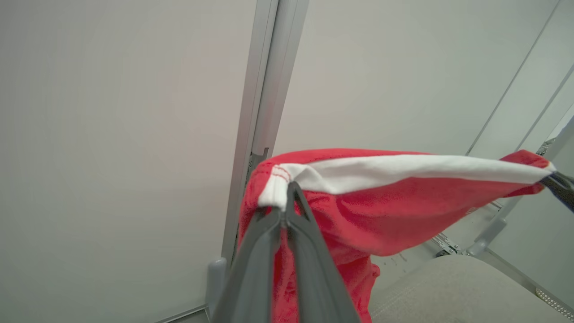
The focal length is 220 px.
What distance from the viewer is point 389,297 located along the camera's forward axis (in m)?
0.327

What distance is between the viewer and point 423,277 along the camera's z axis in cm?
38.1

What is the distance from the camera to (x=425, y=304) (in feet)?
1.061

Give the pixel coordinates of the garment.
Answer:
(385, 211)

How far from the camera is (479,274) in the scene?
43.4cm

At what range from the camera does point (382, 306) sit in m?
0.308

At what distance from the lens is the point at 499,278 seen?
0.446 metres

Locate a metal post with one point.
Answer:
[265, 89]

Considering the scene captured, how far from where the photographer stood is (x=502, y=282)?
43.6 cm
